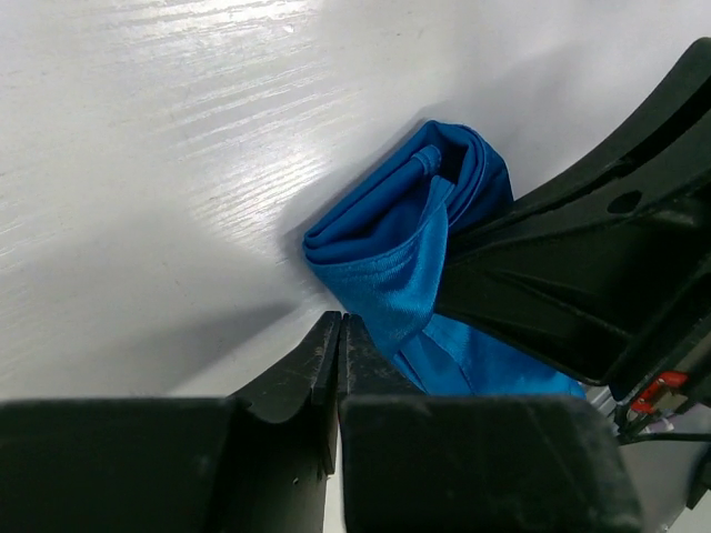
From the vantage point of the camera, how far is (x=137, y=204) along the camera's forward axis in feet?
0.393

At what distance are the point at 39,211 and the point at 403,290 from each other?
0.104 meters

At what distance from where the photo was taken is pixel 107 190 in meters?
0.114

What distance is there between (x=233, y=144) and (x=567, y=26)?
0.541 feet

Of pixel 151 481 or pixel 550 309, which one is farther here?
pixel 550 309

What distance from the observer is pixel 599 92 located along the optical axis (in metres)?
0.226

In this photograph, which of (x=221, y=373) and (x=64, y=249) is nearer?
(x=64, y=249)

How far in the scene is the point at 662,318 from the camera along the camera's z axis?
126 mm

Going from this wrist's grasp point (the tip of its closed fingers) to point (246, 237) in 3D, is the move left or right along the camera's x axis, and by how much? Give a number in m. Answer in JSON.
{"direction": "left", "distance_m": 0.031}

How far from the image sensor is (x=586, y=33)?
204 mm

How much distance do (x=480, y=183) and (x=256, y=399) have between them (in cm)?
11.0

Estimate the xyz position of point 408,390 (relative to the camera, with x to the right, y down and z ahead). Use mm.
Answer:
(9, 22, 81)

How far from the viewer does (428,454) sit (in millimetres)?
31

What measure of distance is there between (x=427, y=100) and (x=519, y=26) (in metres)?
0.057

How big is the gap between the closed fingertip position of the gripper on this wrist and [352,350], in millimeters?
45

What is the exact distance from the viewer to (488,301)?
155mm

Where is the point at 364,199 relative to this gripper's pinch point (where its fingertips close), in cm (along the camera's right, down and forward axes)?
(0.8, -4.2, 0.1)

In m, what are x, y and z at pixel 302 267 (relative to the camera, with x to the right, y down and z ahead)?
(-0.020, -0.002, 0.157)

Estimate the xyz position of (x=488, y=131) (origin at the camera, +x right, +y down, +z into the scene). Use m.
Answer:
(0.056, -0.061, 0.188)

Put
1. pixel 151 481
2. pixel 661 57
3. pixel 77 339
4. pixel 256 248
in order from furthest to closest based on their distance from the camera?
pixel 661 57, pixel 256 248, pixel 77 339, pixel 151 481

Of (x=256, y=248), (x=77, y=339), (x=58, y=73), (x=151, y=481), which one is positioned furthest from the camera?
(x=256, y=248)

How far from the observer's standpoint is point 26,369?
0.117m

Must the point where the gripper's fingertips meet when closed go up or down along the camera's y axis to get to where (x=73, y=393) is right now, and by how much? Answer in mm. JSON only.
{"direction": "down", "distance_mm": 19}

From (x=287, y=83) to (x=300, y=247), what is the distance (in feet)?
0.175

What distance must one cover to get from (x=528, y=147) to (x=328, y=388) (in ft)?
0.562

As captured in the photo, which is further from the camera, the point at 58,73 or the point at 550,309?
the point at 550,309

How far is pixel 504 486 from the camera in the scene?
0.029m
